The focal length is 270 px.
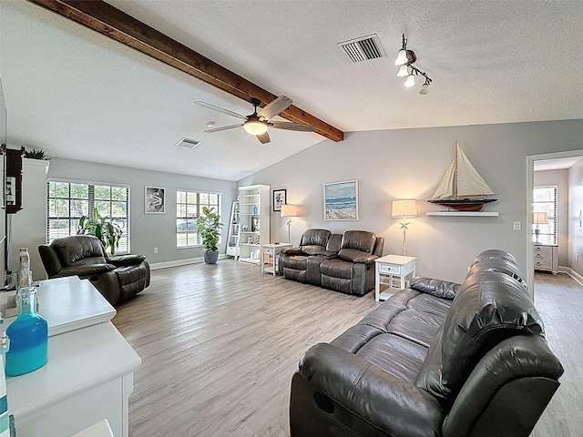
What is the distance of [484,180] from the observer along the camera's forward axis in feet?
13.3

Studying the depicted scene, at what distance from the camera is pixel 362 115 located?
14.1ft

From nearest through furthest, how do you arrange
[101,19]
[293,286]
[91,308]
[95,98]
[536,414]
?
[536,414]
[91,308]
[101,19]
[95,98]
[293,286]

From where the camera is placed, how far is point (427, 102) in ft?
11.5

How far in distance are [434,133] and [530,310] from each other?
4257 millimetres

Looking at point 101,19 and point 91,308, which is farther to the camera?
point 101,19

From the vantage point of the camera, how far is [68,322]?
127 cm

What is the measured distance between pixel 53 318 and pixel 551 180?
8.53m

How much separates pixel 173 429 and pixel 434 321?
6.56ft

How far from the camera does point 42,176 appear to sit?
13.9ft

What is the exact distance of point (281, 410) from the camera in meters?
1.81

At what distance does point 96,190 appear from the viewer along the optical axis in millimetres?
5695

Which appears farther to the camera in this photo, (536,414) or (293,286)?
(293,286)

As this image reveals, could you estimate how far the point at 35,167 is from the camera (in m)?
4.18

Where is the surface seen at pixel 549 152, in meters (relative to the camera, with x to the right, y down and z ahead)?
(3.51, -0.90, 3.60)

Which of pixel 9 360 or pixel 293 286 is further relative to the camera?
pixel 293 286

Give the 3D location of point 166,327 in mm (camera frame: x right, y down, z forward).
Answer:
(-1468, 1276, 3107)

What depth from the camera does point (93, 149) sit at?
197 inches

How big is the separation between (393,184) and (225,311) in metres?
3.66

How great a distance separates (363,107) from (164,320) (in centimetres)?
400

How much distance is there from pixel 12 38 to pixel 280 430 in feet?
12.5

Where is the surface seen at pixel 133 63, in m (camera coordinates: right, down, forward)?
(-1.71, -1.68, 2.87)

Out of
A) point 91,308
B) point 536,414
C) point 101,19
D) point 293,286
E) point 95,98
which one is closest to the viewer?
point 536,414
